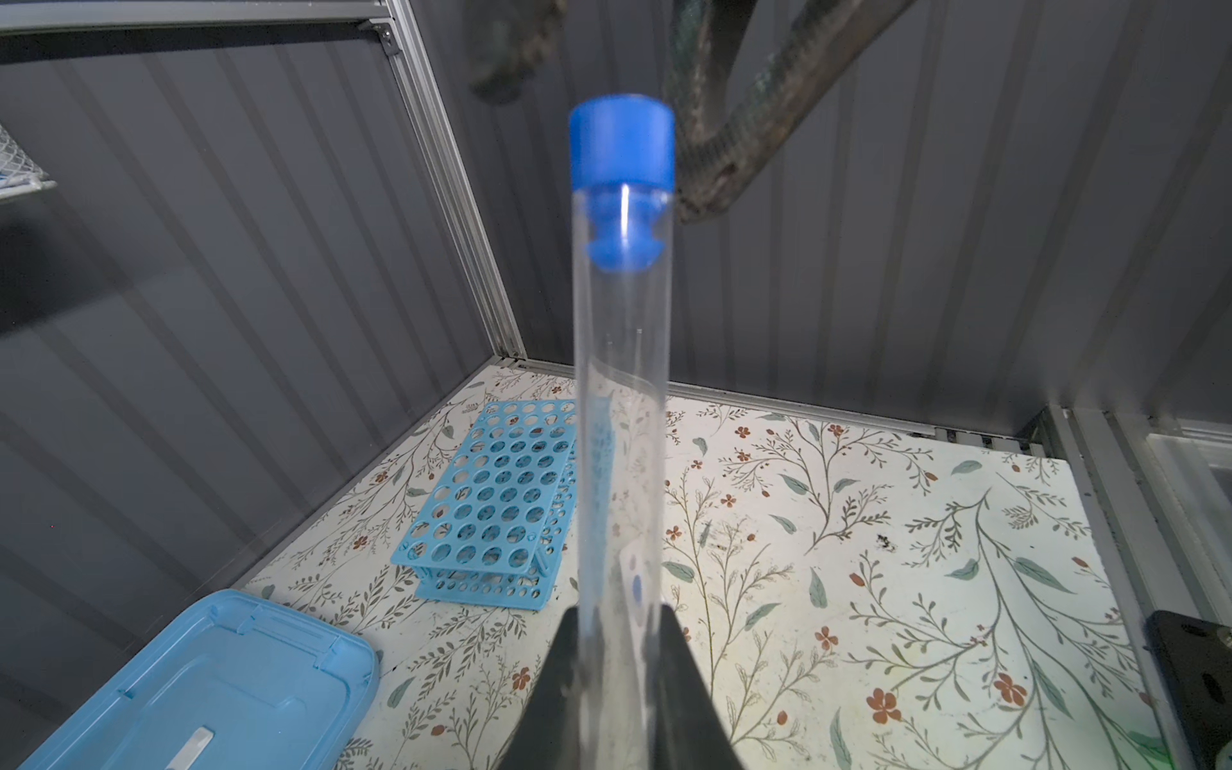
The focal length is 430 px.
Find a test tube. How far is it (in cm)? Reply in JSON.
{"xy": [622, 129], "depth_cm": 5.8}
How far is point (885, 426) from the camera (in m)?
0.483
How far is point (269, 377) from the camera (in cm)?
48.2
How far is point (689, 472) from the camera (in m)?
0.456
